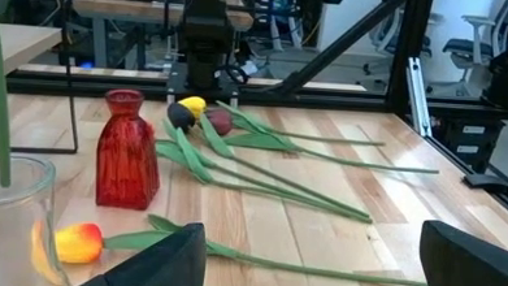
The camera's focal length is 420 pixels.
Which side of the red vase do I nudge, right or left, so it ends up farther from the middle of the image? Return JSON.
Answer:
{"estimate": "right"}
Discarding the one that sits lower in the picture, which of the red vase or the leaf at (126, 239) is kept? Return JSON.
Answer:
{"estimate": "the red vase"}
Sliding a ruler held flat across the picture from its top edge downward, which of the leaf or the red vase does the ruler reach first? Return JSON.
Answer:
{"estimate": "the red vase"}
